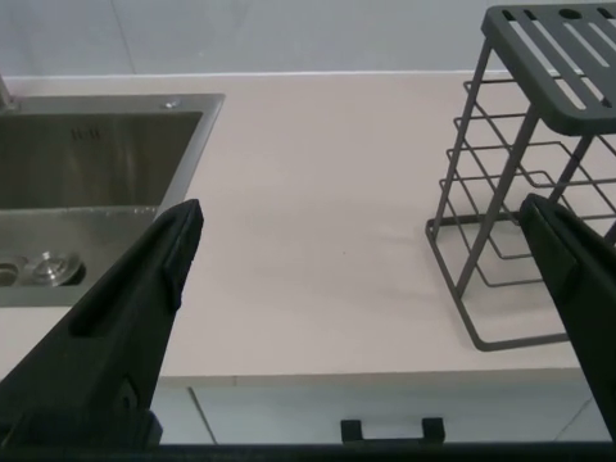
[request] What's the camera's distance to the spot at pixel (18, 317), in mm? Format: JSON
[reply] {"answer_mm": 380}
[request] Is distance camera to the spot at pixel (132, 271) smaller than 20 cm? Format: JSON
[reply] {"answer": true}
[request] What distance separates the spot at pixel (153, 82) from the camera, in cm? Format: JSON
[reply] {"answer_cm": 72.3}
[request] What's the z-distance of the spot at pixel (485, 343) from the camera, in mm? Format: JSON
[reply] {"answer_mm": 334}
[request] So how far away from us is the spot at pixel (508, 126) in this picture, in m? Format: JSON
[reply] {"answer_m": 0.590}
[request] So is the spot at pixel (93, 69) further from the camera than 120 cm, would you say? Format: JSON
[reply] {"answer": false}
